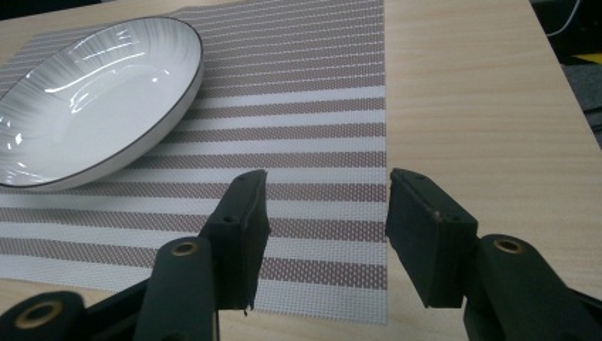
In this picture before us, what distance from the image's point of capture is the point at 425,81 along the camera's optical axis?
212 millimetres

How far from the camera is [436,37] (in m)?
0.235

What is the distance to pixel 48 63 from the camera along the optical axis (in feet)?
0.918

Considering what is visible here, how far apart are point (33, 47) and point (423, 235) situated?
511 millimetres

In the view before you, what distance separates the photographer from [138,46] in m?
0.292

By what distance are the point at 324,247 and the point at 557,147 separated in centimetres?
13.7

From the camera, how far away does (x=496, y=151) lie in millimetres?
172

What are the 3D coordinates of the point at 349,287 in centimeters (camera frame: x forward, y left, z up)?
(14.9, -2.4, -5.7)

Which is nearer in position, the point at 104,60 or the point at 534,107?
the point at 534,107

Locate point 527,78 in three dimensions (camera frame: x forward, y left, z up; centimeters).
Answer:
(19.5, -14.4, 5.8)

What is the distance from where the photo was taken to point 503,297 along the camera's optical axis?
0.056 metres

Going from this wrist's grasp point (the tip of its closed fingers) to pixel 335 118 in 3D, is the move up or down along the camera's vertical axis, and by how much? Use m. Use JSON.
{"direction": "up", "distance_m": 0.042}

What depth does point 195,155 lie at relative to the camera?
0.722 ft

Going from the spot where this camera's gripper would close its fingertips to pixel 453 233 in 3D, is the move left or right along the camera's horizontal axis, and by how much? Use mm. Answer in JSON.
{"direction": "right", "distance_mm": 27}

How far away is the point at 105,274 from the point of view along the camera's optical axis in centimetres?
18.2

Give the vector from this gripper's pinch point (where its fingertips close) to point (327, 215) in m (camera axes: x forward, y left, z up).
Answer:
(0.060, -0.006, -0.018)

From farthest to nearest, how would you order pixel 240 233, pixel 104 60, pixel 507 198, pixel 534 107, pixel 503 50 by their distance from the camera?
pixel 104 60
pixel 503 50
pixel 534 107
pixel 507 198
pixel 240 233

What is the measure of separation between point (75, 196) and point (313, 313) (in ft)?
0.631

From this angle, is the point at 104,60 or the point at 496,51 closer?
the point at 496,51

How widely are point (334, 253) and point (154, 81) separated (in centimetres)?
22.6

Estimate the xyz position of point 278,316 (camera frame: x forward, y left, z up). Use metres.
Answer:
(0.149, 0.010, -0.071)

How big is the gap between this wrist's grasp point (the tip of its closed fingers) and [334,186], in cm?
7.0

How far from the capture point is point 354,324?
140 mm

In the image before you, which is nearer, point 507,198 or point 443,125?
point 507,198

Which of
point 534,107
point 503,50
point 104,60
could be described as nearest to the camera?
point 534,107

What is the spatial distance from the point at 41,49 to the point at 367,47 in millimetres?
402

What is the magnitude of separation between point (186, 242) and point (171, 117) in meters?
0.158
